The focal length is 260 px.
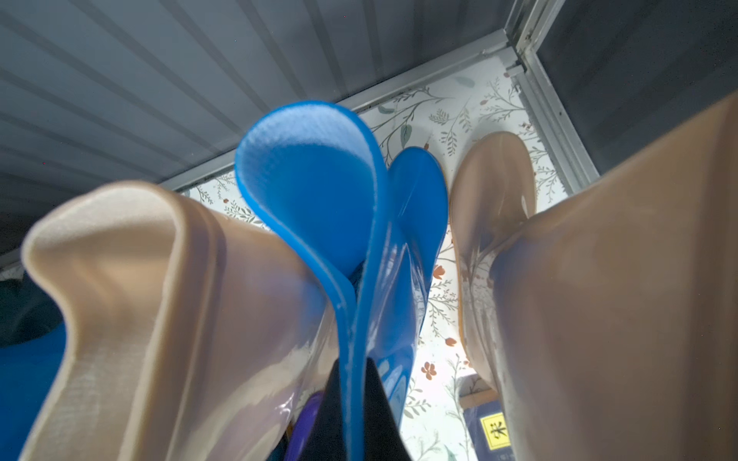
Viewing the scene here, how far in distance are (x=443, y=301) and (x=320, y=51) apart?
315 millimetres

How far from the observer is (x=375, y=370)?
0.280 feet

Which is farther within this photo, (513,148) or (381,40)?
(381,40)

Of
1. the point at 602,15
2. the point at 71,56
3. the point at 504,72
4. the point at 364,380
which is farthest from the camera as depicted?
the point at 504,72

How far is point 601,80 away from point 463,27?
171 mm

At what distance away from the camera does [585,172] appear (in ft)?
1.065

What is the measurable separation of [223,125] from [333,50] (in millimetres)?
186

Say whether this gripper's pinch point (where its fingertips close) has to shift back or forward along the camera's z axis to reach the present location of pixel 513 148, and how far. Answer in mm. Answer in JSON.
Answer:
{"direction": "forward", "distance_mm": 178}

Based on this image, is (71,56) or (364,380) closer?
(364,380)

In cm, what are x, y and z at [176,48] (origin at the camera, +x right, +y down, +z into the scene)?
(-18.0, -16.6, 25.8)

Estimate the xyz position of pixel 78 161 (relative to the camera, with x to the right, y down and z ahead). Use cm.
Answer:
(-38.0, -8.2, 35.1)

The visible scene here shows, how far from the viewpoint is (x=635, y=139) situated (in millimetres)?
269

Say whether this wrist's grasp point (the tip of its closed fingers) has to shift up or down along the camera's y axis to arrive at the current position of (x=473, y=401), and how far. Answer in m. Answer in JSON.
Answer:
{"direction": "down", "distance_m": 0.122}

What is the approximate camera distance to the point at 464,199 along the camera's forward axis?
29.1cm

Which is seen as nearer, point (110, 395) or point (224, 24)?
point (110, 395)

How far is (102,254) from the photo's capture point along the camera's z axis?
90mm

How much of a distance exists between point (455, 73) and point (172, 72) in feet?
1.116

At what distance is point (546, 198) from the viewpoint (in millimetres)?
298

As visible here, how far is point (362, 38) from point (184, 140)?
28.1 centimetres

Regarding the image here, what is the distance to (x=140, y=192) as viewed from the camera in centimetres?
7.6

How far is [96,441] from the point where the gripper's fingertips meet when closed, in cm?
8.3

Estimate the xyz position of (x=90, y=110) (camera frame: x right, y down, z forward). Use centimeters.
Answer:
(-30.1, -12.1, 29.0)

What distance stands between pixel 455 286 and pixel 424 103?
0.746ft

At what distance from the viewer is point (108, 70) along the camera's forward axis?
25.8cm

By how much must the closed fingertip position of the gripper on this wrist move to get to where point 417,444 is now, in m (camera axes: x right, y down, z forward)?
(0.066, 0.178, 0.194)

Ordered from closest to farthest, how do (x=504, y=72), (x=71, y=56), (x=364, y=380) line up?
(x=364, y=380), (x=71, y=56), (x=504, y=72)

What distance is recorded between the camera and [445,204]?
0.319 meters
